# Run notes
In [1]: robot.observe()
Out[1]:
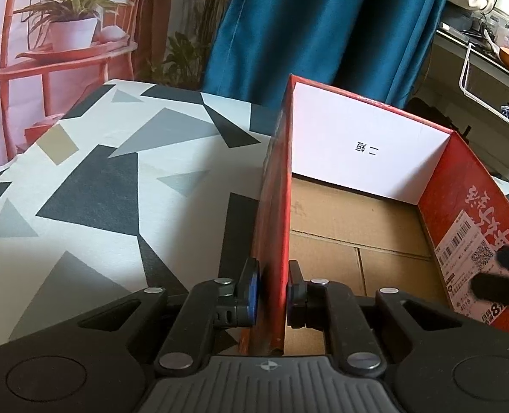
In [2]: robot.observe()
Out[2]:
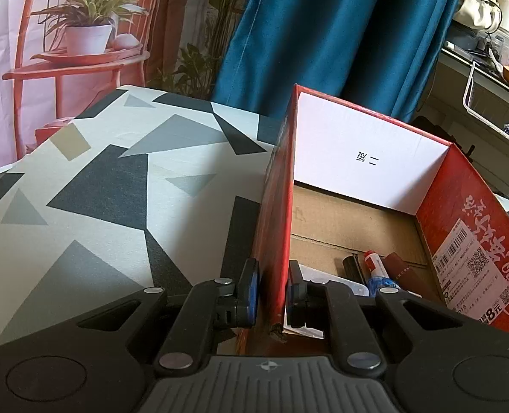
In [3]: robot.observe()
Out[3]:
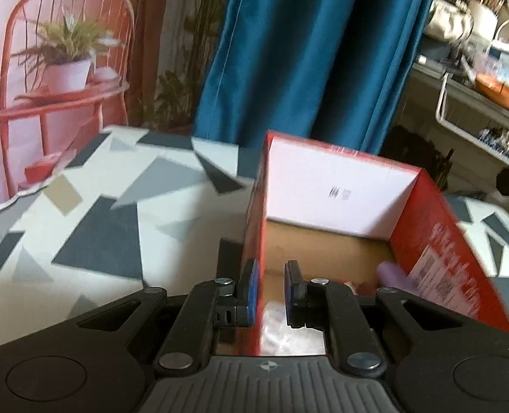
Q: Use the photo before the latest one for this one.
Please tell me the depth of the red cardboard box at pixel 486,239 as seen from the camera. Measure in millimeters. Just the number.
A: 261
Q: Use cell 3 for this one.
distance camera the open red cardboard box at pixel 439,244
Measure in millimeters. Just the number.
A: 336
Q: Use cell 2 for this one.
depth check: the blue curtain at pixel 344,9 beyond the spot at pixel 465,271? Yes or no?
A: Yes
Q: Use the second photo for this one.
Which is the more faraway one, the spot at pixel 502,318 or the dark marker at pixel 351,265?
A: dark marker at pixel 351,265
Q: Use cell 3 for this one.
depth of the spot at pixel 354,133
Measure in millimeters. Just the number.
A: 630
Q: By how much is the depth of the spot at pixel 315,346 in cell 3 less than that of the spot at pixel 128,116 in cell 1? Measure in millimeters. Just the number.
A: 165
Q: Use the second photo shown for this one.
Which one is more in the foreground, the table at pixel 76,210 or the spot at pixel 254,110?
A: table at pixel 76,210
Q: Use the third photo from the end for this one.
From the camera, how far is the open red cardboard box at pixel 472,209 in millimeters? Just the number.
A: 288
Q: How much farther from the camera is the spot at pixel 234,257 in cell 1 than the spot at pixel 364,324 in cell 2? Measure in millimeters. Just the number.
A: 220
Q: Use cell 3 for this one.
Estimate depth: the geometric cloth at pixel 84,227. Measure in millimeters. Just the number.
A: 366
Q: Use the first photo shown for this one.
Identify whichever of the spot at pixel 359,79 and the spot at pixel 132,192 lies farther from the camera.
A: spot at pixel 359,79
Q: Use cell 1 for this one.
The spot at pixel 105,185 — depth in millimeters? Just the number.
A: 325
